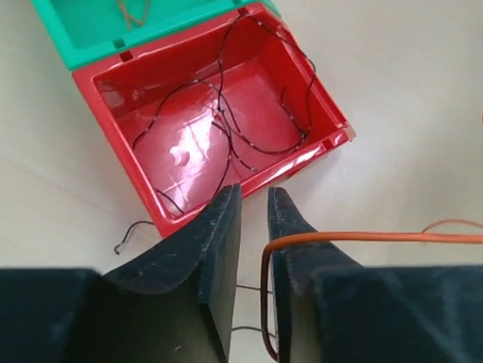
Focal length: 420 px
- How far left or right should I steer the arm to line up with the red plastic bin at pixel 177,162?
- left by 6.7cm
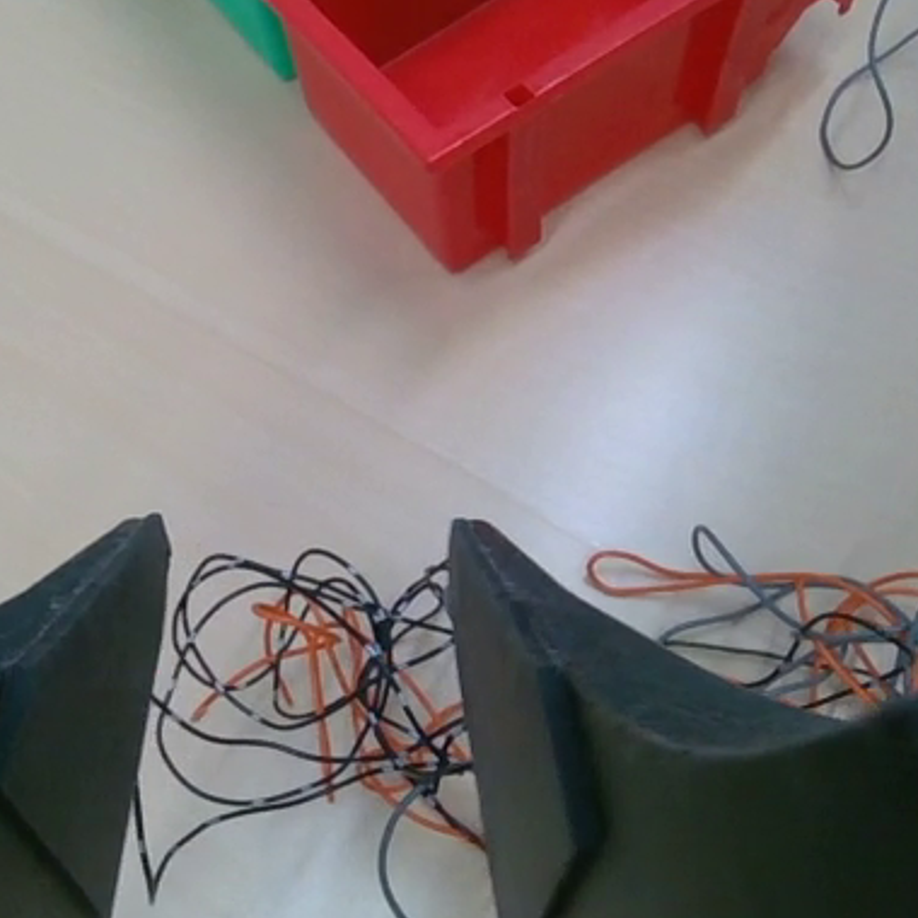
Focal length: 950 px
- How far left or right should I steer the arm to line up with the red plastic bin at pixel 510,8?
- right by 7.7cm
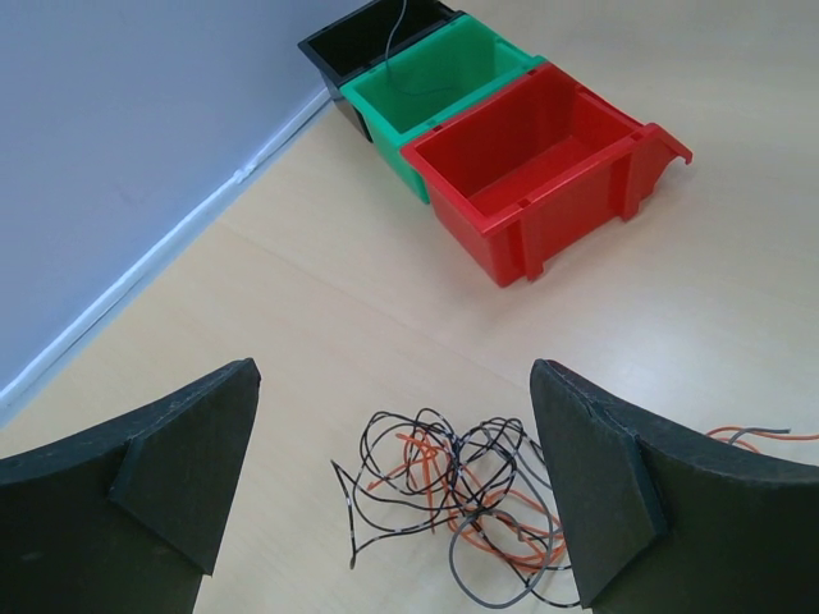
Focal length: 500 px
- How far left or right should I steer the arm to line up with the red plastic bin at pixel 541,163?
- right by 12.2cm
